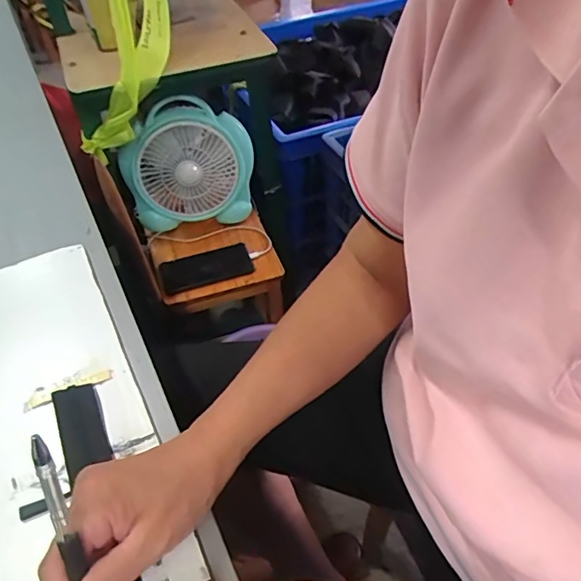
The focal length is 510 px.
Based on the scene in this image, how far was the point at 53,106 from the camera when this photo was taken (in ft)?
4.70

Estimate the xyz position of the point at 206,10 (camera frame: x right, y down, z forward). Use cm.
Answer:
(-17.3, -57.6, 104.2)

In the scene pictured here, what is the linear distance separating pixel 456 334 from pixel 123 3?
735 millimetres

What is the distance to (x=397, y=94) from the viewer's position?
1.013ft

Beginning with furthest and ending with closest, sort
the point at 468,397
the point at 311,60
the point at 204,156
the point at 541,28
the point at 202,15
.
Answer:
the point at 311,60 → the point at 202,15 → the point at 204,156 → the point at 468,397 → the point at 541,28

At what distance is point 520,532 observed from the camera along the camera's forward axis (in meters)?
0.27

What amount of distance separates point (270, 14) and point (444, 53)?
163.7 cm

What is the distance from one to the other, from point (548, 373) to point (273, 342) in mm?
210

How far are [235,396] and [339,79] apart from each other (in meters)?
1.23

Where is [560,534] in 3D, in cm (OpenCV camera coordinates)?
(13.1, 11.8, 25.3)

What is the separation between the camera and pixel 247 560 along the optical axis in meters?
0.80

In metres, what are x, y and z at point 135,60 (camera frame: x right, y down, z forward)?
(-0.234, -0.347, 0.764)

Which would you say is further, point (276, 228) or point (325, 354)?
point (276, 228)

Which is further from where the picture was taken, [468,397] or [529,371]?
[468,397]

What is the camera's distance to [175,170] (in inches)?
36.26

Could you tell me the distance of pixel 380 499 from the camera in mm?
533

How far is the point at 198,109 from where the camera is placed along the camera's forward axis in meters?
0.92

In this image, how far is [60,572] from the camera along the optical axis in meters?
0.28

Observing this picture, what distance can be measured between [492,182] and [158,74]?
27.11 inches

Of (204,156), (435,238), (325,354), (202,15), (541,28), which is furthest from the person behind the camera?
(202,15)

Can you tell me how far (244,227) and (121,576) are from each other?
0.78m

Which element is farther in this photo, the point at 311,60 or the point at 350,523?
the point at 311,60

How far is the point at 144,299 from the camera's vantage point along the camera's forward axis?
115.4 cm
